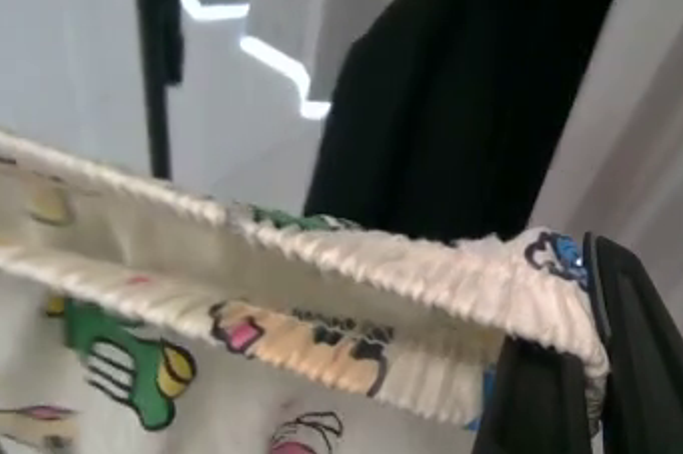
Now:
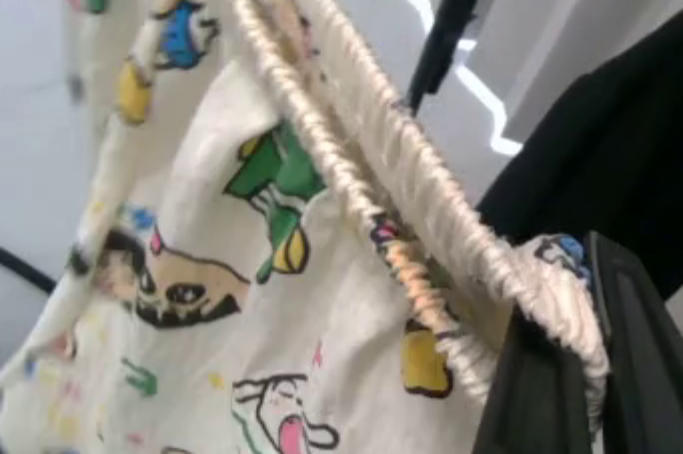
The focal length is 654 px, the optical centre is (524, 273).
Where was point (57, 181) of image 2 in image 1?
out of view
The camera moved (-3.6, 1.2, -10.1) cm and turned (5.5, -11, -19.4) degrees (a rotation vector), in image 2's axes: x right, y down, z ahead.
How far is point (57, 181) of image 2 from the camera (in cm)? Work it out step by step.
In image 1: out of view, so can't triangulate
Estimated depth: about 109.3 cm
